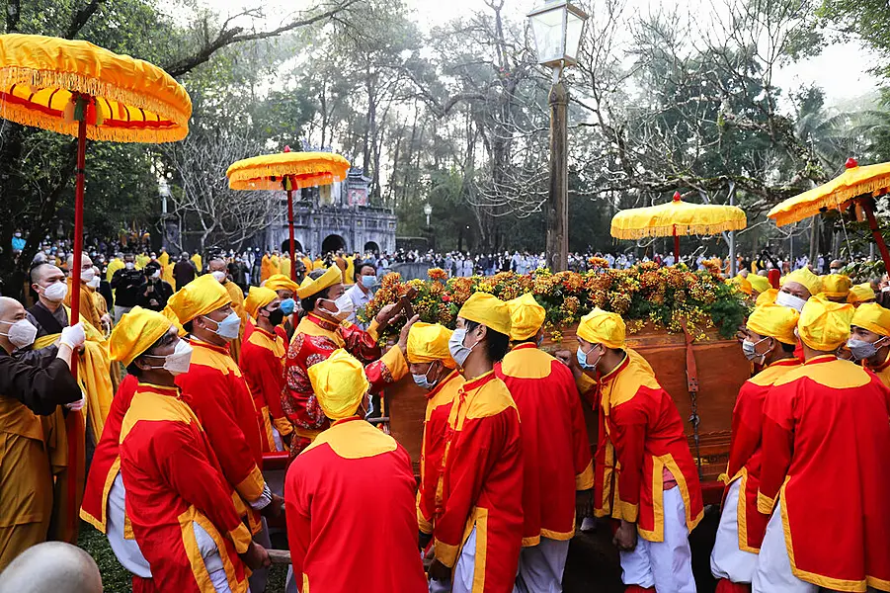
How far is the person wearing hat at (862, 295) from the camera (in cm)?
642.8
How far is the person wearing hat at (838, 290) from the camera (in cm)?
610.2
